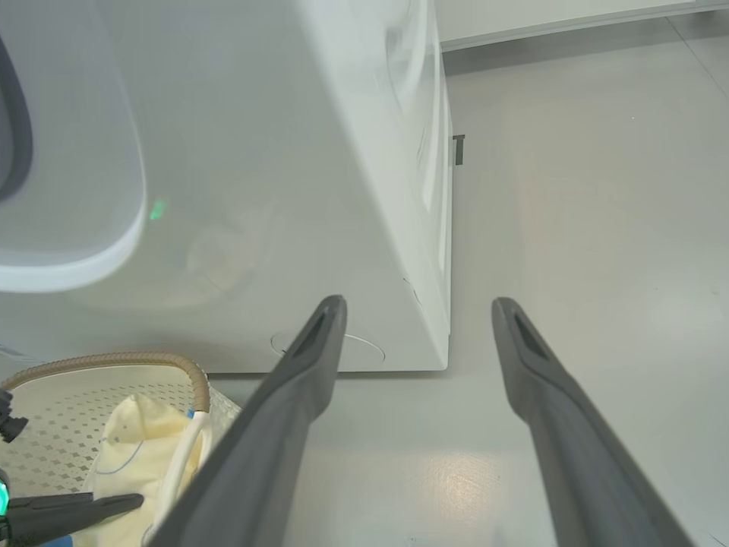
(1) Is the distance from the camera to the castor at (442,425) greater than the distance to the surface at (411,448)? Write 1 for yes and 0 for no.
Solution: no castor in this image
(2) Where along the depth axis is the basket, counting from the camera?
Solution: 35.0 cm
(3) What's the z-distance of the surface at (492,497) from the camera?
Solution: 31.3 cm
